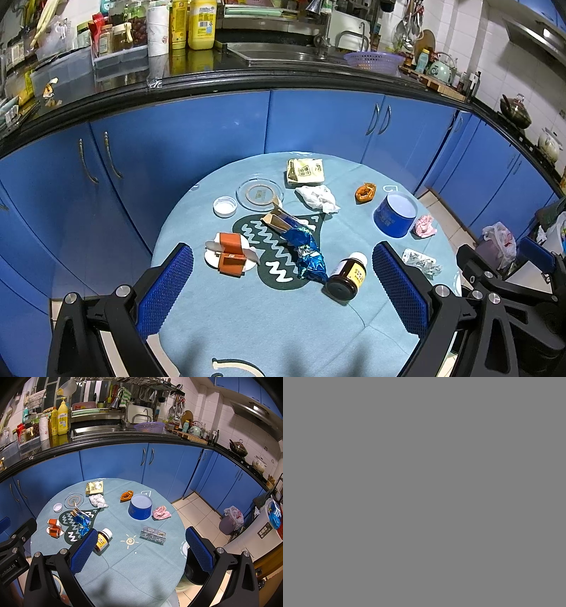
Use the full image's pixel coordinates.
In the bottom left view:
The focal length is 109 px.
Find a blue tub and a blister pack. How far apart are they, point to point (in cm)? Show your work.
Blue tub: at (140, 507), depth ≈ 33.0 cm
Blister pack: at (153, 534), depth ≈ 29.5 cm
Offset across the image ≈ 8.5 cm
Depth offset = 33.0 - 29.5 = 3.5 cm
Distance = √(offset across the image² + depth offset²) = √(8.5² + 3.5²) = 9.2 cm
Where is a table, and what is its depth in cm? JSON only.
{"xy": [134, 571], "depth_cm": 22.7}
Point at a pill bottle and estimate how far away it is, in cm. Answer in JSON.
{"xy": [103, 540], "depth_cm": 24.5}
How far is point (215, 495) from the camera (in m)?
1.26
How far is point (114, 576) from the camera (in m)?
0.21
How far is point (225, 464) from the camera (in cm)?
101.4
